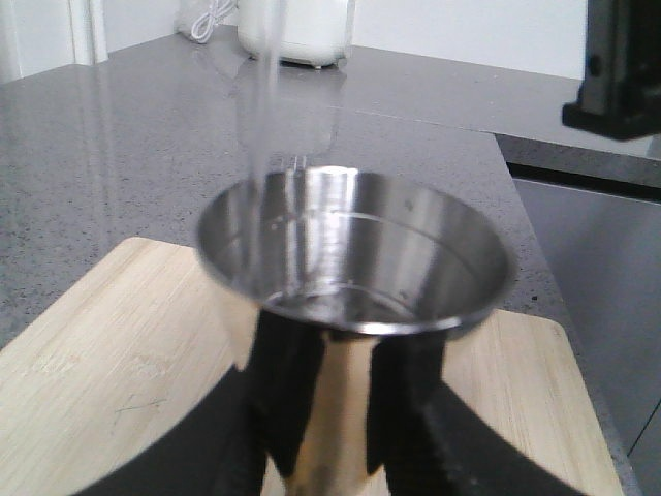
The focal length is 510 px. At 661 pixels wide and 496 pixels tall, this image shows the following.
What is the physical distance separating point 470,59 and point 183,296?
1106 millimetres

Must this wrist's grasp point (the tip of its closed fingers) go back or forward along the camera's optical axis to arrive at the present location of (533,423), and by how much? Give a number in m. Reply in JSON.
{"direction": "forward", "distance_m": 0.120}

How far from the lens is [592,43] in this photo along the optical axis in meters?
0.10

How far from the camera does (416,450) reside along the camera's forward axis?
0.08 m

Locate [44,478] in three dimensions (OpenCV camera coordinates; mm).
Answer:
(-103, 91, 185)

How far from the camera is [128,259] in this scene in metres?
0.31

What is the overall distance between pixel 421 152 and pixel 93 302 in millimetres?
438

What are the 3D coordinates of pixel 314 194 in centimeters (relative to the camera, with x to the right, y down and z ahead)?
(-0.3, -0.6, 9.7)

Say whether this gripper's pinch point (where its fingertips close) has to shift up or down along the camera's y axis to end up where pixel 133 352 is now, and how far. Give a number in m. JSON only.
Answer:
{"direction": "down", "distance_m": 0.027}

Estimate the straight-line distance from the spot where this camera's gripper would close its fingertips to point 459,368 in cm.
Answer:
16.4

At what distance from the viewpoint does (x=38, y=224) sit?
36.7 centimetres

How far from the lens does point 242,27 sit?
0.94 metres

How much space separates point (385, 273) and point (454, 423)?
33mm

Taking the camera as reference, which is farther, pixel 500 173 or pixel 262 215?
pixel 500 173

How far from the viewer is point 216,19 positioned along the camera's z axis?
1079 mm

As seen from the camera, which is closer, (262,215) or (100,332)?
(262,215)

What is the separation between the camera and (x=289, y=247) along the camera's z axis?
9.6 cm

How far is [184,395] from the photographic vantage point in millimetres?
227

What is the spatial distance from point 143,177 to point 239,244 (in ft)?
1.33

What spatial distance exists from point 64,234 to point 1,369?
6.03 inches

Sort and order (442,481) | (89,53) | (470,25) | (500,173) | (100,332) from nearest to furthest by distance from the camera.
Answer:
(442,481) < (100,332) < (500,173) < (89,53) < (470,25)

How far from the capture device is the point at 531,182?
0.75m

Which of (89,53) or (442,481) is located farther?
(89,53)

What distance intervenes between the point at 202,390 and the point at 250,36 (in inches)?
32.13

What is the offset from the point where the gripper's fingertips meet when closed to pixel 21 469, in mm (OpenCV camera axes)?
(-113, 55, 71)

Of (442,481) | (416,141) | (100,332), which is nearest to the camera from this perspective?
(442,481)

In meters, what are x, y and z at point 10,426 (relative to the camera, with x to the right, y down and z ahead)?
(-0.126, 0.078, 0.202)
